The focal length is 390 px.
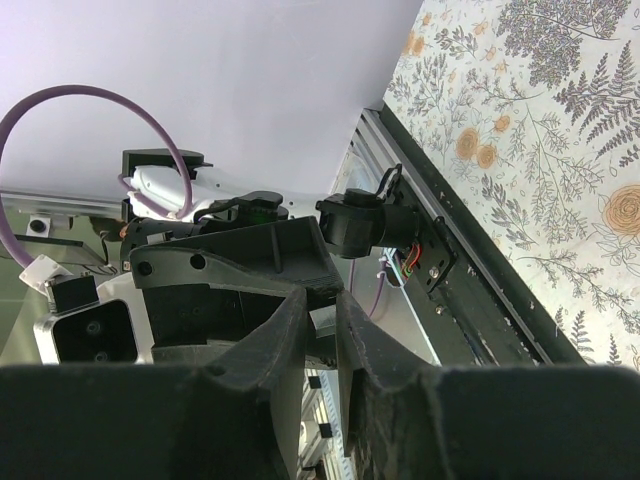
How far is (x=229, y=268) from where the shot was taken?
184mm

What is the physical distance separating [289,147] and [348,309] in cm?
71.8

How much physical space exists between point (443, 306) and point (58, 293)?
16.51 inches

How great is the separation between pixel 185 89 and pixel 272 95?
15.1cm

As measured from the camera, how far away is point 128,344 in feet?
0.75

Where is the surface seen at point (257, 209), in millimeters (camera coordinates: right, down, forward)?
(-58, -31, 345)

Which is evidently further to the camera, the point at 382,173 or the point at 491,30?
the point at 382,173

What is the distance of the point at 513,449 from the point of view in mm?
29

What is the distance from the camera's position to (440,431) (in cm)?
3.0

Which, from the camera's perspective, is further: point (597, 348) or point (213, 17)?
point (213, 17)

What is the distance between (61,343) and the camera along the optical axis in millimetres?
203

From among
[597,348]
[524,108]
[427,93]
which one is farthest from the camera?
[427,93]

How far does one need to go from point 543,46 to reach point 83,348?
47.5 cm

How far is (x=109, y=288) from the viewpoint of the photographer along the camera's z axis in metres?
0.23

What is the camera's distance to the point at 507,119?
431 mm

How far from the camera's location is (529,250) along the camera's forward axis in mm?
392

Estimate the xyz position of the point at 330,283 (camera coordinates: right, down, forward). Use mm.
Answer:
(3, 15, 149)

